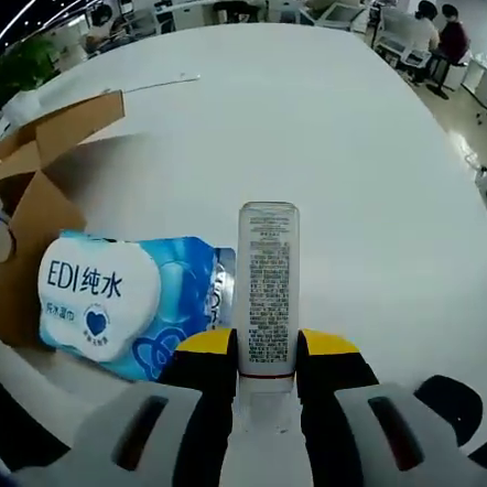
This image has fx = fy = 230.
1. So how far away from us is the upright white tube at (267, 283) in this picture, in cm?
9.7
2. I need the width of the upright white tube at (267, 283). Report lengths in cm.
2.7
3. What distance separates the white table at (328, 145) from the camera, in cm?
26.0
